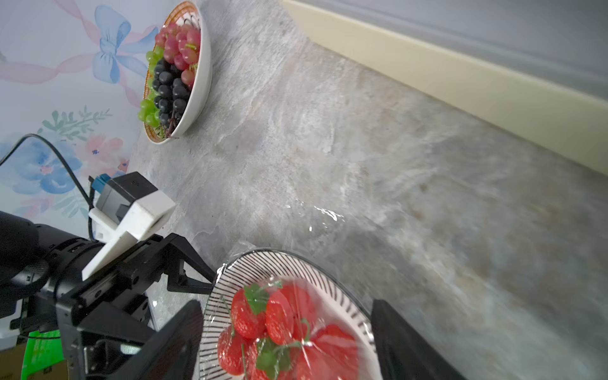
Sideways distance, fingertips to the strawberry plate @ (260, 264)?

Should be 2.7 centimeters left.

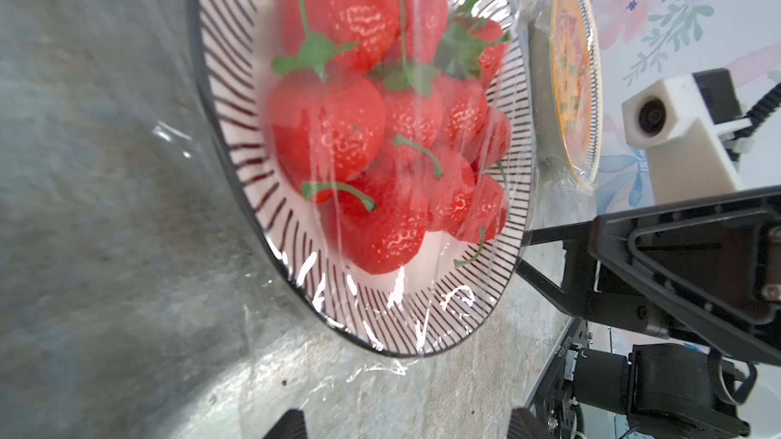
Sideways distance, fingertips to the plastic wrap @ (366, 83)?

Should be 1.4 centimeters left.

